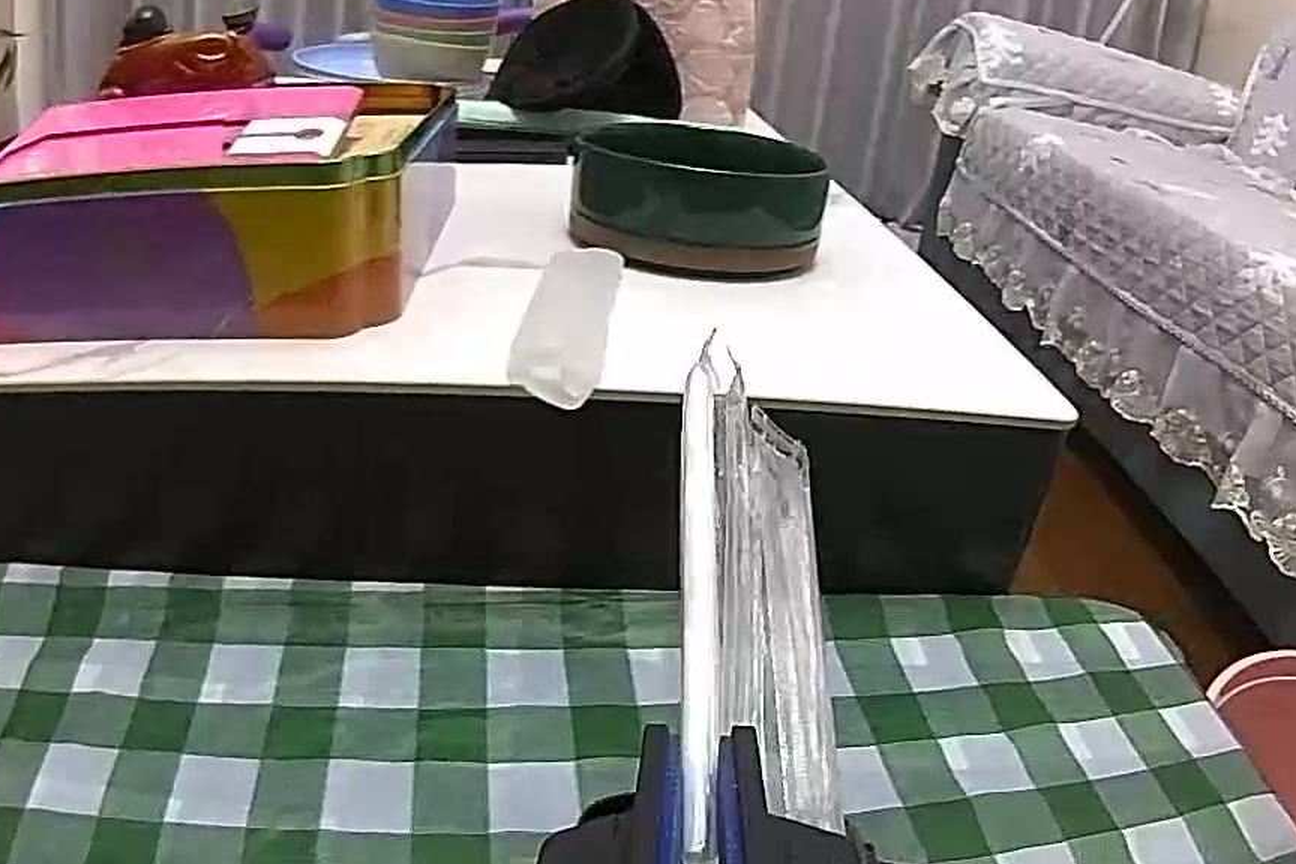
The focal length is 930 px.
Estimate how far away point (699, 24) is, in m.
0.773
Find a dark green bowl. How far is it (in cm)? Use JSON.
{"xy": [702, 198], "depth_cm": 43.8}
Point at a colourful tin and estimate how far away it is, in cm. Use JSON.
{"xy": [177, 219], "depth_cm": 31.1}
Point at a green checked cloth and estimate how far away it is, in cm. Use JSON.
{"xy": [102, 818], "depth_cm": 25.8}
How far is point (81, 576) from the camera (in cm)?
34.2
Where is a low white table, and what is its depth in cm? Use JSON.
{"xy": [851, 338], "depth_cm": 41.8}
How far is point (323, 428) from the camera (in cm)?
33.4
